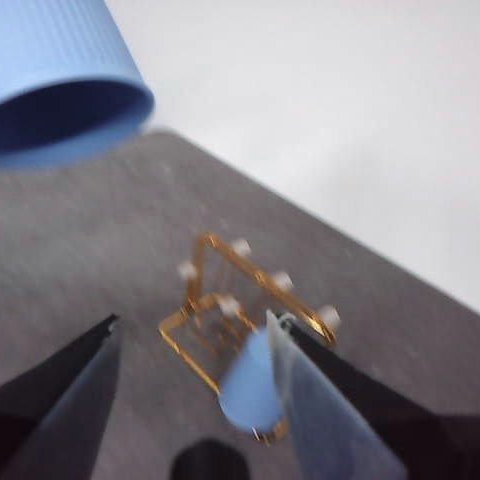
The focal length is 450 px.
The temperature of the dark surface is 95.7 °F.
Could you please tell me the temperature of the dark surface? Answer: The dark surface is at 95.7 °F.
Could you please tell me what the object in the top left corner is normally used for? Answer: Holding drinks
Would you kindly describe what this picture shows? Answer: A slightly blurry view of a gripper over a dark grey surface, with a gold wire rack holding a blue cup and another blue cup at the top left.
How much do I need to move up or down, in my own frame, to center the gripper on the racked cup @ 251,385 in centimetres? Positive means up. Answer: -26.3
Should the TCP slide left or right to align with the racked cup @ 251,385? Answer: right
